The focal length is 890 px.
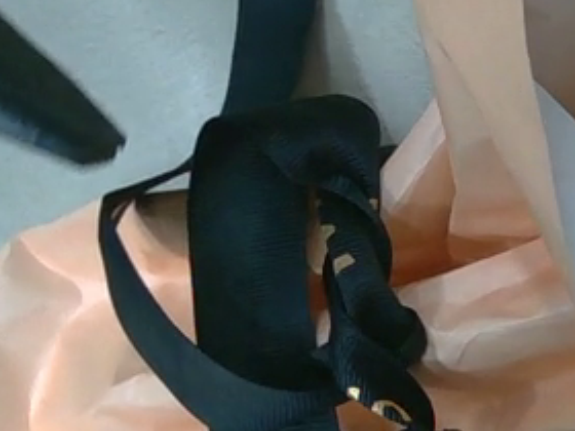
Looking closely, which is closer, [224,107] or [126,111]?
[224,107]

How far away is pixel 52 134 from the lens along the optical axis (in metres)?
0.131

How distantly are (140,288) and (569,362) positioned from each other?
0.268ft

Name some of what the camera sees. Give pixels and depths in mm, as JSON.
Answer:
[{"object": "ribbon", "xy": [267, 263], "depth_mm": 161}]

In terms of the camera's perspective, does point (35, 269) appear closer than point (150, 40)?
Yes

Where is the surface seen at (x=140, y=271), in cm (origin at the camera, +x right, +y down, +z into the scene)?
(-2.8, 1.1, 18.7)

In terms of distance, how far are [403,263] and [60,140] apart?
63mm

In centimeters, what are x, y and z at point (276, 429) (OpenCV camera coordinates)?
(-0.1, 3.8, 16.1)

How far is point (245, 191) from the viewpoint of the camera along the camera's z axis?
162mm

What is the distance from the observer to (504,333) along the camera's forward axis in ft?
0.466

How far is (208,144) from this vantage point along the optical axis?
6.52 inches

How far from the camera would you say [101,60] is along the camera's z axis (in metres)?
0.269

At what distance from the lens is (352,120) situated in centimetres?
16.5

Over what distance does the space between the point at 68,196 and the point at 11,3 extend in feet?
0.206

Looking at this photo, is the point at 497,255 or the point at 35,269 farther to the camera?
the point at 35,269

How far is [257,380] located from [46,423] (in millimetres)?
78

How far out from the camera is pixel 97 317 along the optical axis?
0.683ft

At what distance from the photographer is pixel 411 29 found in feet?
0.727
